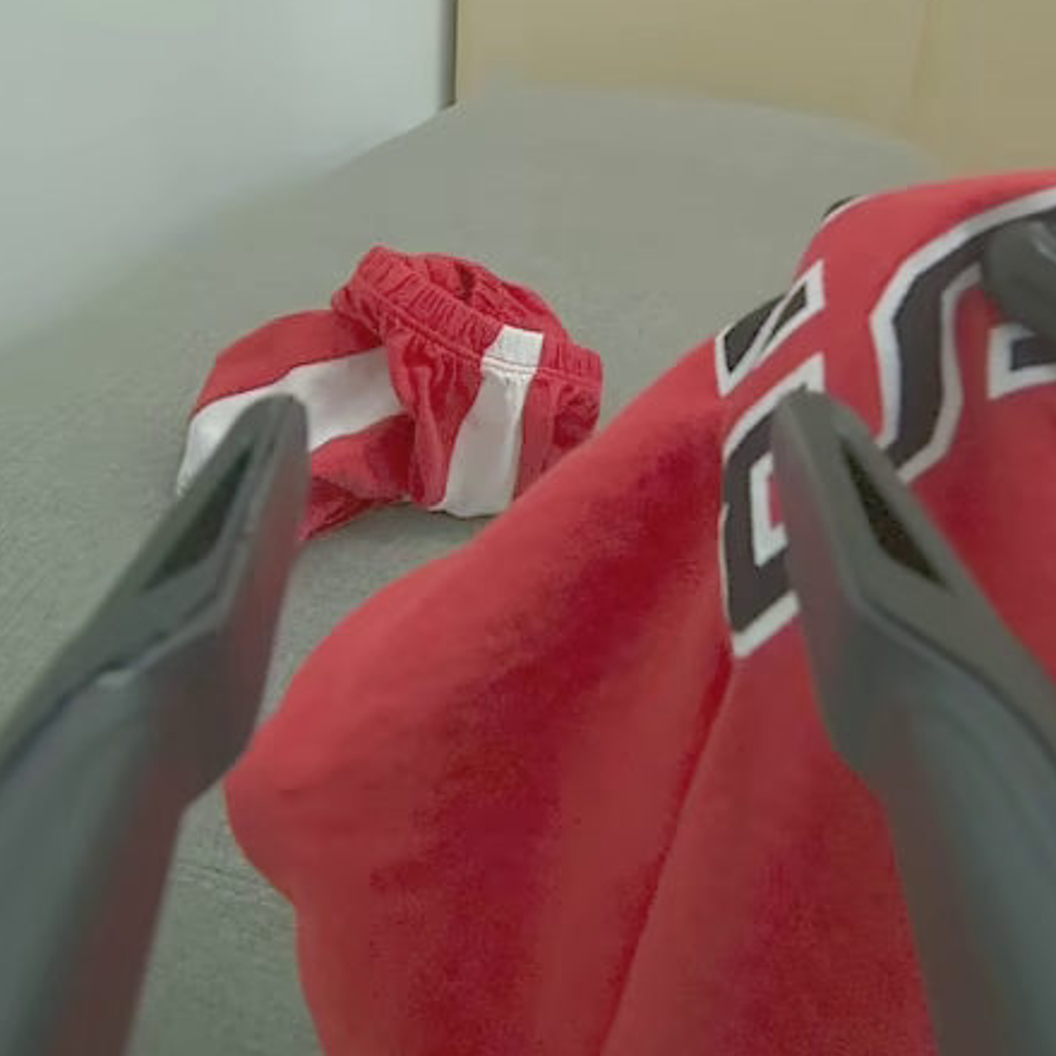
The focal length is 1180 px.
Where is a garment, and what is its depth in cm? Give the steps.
Position in the image: (442, 380)
Edge pixels: (349, 518), (465, 260)
Size in pixels = √((465 − 349)² + (518 − 260)²) = 283 px
True size ≈ 10.5 cm
Distance from the camera = focal length × true size ÷ size in pixels = 1180 × 10.5 ÷ 283 = 43.8 cm
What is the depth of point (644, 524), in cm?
15.5
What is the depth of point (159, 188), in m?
0.902
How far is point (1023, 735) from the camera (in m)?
0.079
